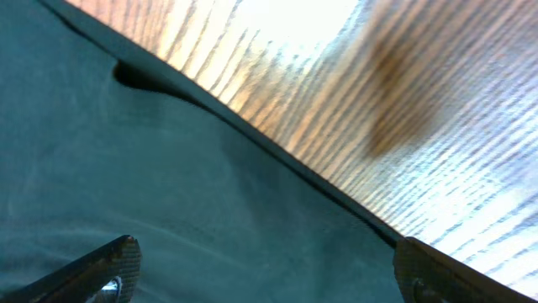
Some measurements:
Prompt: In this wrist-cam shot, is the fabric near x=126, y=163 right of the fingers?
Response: no

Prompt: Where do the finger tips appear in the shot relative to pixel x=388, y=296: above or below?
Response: above

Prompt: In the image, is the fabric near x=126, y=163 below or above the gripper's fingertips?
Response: above

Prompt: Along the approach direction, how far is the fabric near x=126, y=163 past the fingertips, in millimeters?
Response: 87 millimeters

